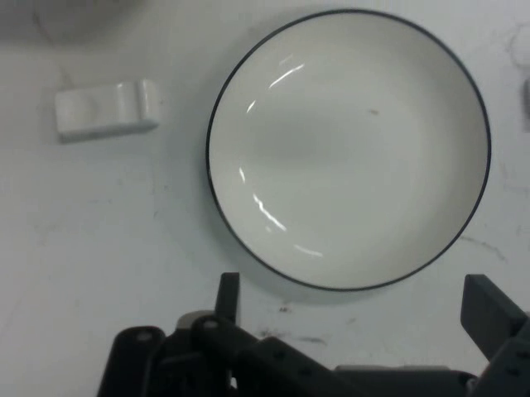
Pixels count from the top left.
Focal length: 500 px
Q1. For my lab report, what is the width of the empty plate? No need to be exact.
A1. 7 inches.

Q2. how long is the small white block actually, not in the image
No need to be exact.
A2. 3 inches.

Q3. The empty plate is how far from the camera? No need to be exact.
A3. 14 inches.

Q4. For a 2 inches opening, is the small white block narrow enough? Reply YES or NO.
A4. YES.

